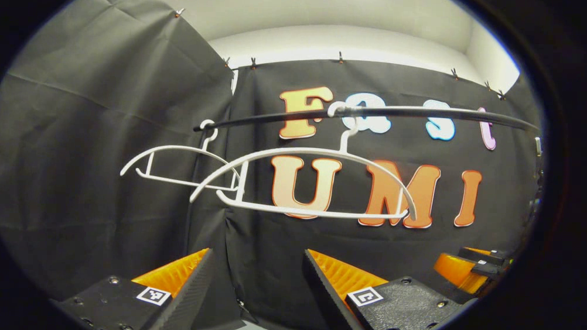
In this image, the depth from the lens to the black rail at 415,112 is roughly 9.0 inches.
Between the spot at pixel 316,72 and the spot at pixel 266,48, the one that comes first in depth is the spot at pixel 316,72.
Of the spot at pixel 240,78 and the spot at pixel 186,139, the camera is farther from the spot at pixel 240,78.
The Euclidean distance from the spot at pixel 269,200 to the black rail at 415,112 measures 29.5 inches.
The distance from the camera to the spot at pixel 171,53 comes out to 20.4 inches.
